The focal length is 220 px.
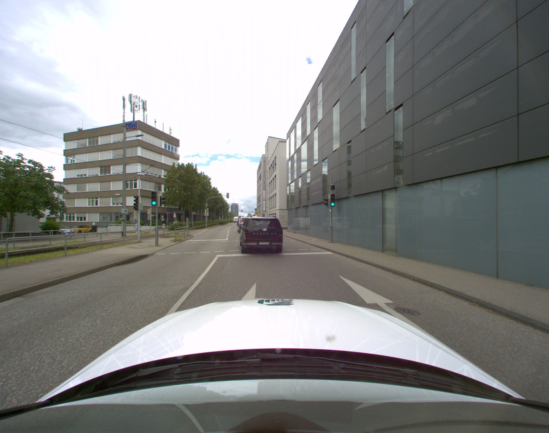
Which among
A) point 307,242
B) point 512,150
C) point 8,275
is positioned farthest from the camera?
point 307,242

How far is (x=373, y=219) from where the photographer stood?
10.6 meters

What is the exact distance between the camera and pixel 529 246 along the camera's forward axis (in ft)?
16.1

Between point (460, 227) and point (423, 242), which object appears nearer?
point (460, 227)

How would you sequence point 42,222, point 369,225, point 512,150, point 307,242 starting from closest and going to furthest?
point 512,150, point 369,225, point 307,242, point 42,222

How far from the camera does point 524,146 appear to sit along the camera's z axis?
4.87 m

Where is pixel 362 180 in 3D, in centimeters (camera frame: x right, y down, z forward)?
(457, -188, 1142)

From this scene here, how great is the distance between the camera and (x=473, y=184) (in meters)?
6.10

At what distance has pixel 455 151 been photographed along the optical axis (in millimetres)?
6430

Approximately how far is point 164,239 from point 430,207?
63.4 feet

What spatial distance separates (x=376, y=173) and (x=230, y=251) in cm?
783

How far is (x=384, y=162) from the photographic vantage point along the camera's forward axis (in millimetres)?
9651

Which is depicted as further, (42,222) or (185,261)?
(42,222)

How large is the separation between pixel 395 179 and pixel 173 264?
9279 millimetres

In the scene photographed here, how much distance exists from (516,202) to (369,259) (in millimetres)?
4109

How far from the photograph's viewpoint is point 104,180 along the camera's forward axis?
45664 mm

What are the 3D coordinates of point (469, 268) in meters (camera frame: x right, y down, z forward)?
(5.52, 1.45, 6.19)

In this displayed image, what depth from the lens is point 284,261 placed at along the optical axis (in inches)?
320

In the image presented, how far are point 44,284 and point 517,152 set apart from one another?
455 inches

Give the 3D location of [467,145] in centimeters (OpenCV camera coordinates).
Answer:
(539, -196, 613)

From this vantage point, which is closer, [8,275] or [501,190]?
[501,190]

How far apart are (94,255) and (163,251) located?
273 centimetres

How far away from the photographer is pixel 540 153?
462 cm
